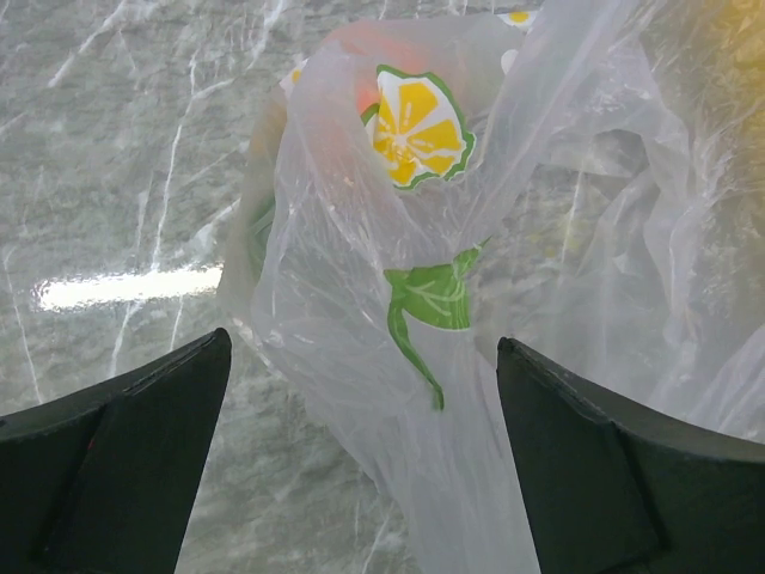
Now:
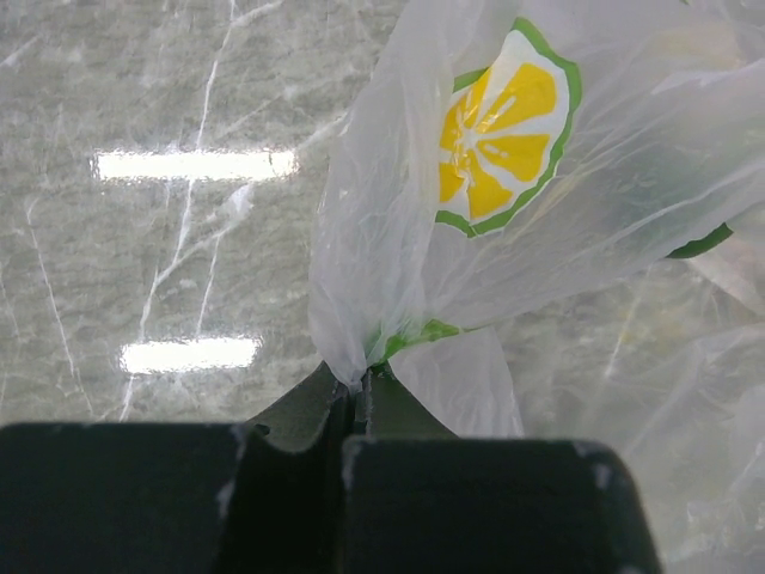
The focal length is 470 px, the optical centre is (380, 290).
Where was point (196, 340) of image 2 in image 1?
hidden
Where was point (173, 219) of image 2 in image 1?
[144, 257]
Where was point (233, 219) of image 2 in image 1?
[199, 253]
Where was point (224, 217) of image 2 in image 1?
[190, 251]
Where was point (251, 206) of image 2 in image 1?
[215, 241]
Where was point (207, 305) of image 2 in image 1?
[177, 333]
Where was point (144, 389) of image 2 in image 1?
hidden
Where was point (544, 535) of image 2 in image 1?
on the gripper
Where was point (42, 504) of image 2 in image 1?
on the gripper
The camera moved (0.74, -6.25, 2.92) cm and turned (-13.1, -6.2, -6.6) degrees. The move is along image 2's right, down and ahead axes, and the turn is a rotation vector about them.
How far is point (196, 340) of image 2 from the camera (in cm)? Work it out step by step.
Match in image 1: hidden, so can't triangulate
Estimated depth ~ 27.2 cm
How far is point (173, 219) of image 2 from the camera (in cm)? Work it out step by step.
Match in image 1: (144, 257)
Lens distortion: small
Without the rotation = (144, 257) rotated by (13.1, 6.2, 6.6) degrees = (206, 125)
Parallax in y = 125 - 219 = -94 px
Pixels from centre = 125 - 290 = -165 px
Depth = (focal length * move down - pixels from centre * move ahead) / parallax = (470 * (-6.25) - (-165) * 2.92) / (-94) = (-2937.5 - (-481.8)) / (-94) = -2455.7 / (-94) = 26.1 cm
